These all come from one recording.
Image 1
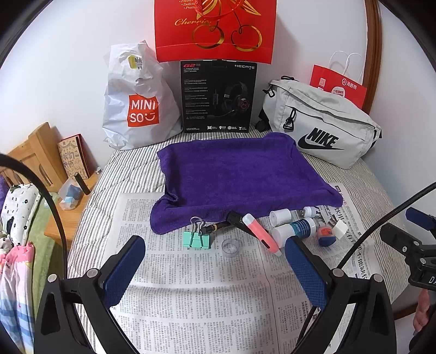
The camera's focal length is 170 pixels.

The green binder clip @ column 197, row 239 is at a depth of twenty-five centimetres.
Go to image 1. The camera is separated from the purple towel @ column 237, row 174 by thirty-seven centimetres.
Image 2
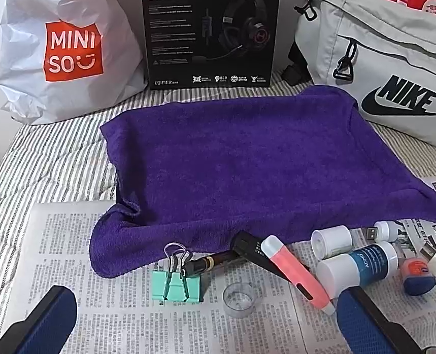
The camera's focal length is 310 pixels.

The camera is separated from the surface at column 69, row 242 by twenty-nine centimetres.
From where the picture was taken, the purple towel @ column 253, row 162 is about thirty-eight centimetres away.
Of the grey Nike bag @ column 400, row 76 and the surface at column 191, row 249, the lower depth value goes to the surface at column 191, row 249.
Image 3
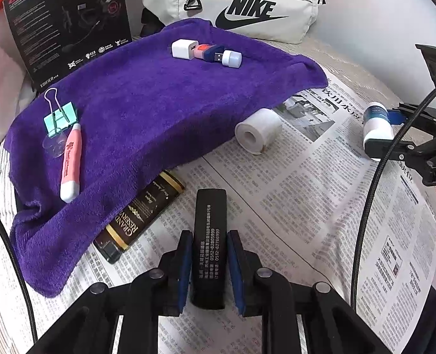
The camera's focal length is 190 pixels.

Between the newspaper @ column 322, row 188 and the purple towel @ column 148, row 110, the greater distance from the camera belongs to the purple towel.
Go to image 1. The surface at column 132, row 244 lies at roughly nine centimetres from the camera.
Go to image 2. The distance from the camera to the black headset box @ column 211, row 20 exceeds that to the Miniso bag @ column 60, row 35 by nine centimetres.
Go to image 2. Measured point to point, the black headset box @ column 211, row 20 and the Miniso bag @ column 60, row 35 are twenty-two centimetres apart.
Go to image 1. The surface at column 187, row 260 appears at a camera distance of twenty-four centimetres.
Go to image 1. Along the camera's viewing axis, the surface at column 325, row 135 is thirty-eight centimetres out.
